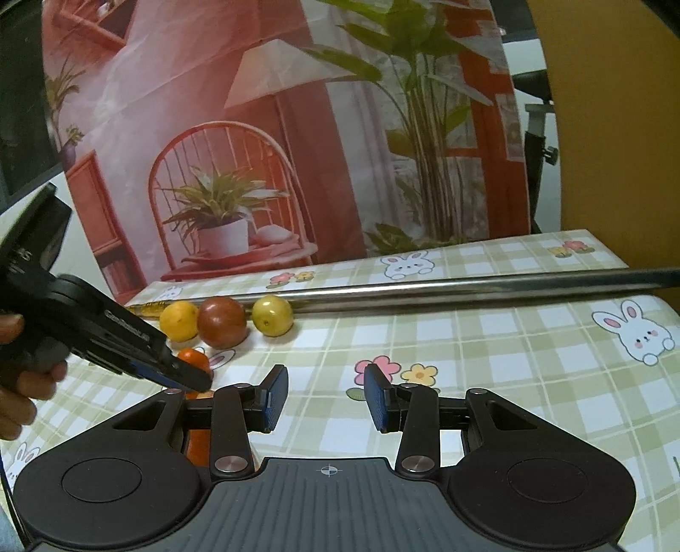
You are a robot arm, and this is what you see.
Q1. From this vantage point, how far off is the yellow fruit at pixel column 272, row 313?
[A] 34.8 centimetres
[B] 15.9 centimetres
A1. [A] 34.8 centimetres

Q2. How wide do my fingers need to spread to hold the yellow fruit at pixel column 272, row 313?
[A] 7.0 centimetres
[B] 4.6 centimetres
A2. [B] 4.6 centimetres

